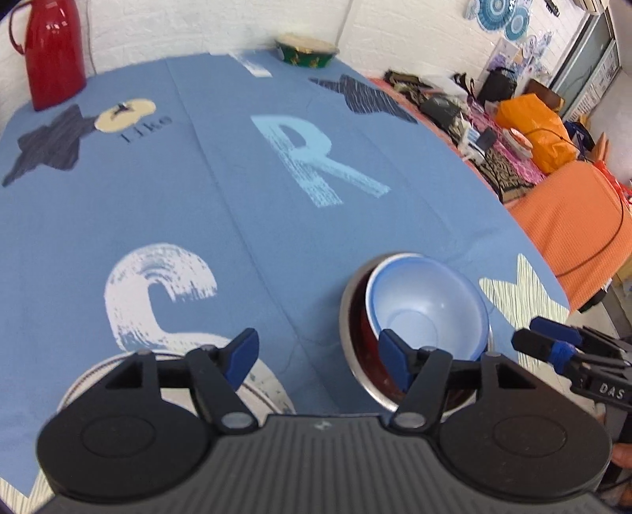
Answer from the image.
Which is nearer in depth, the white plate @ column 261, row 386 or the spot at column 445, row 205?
The white plate @ column 261, row 386 is nearer.
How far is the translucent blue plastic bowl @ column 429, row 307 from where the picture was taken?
Around 24.7 centimetres.
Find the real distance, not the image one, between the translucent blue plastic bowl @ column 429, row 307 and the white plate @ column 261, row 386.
The distance is about 15.5 centimetres.
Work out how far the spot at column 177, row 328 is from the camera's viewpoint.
Roughly 20.9 centimetres from the viewpoint.
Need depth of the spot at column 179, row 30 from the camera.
Its depth is about 45.5 centimetres.
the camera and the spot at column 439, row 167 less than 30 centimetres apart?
No.
